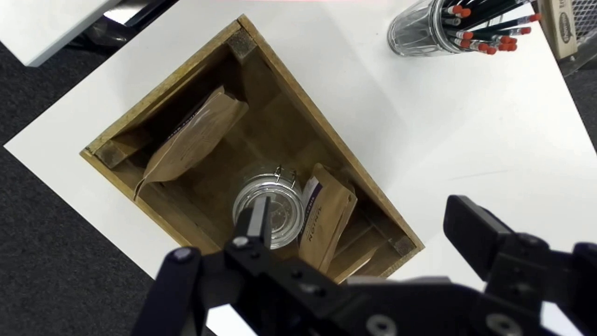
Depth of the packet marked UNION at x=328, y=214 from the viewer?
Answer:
0.368 m from the camera.
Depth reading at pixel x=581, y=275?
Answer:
Close to 0.105 m.
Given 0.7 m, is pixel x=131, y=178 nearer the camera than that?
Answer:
yes
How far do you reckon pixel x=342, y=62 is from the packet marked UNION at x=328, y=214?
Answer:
Looks like 0.243 m.
